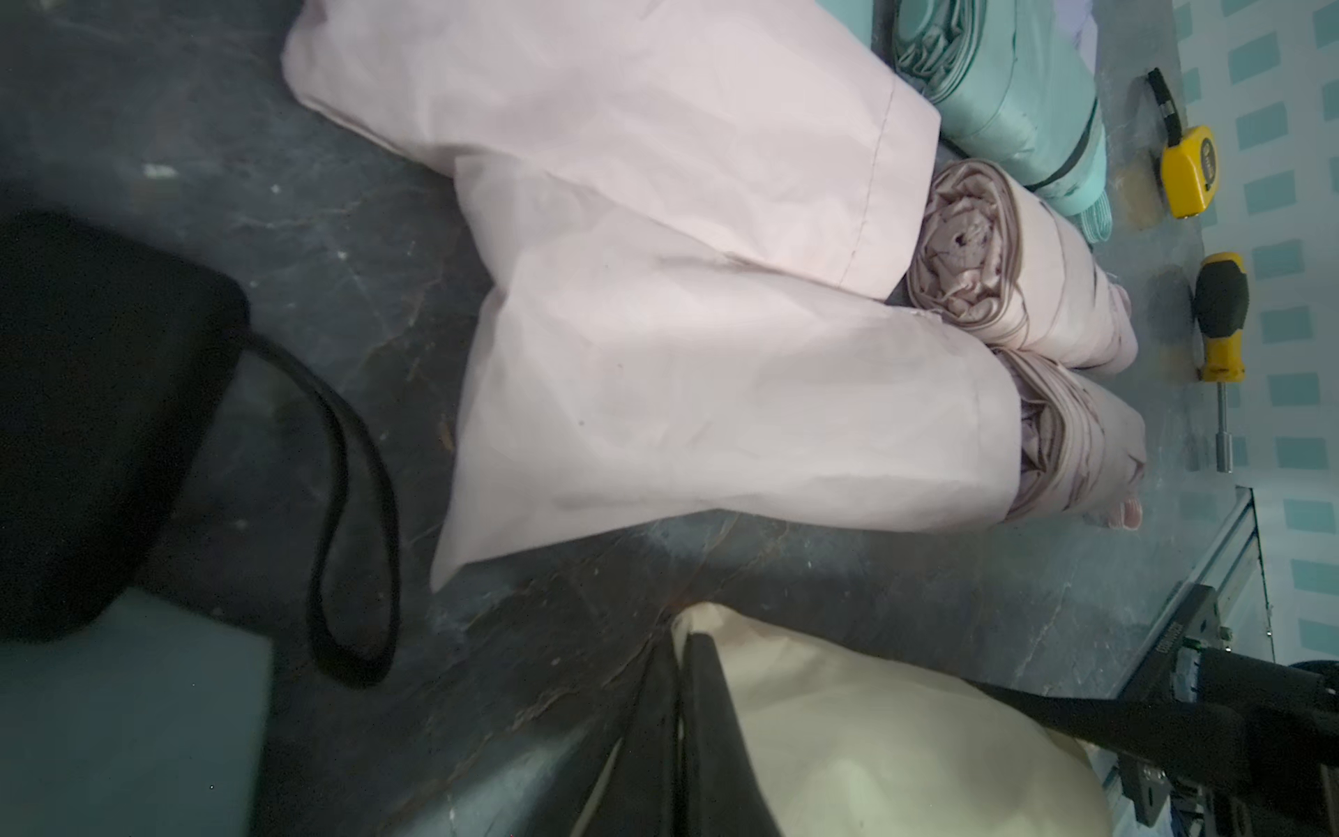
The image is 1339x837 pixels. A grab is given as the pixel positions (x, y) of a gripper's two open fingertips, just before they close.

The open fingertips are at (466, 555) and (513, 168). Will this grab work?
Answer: No

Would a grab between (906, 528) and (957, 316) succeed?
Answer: No

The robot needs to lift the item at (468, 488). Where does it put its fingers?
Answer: [[753, 537], [791, 234]]

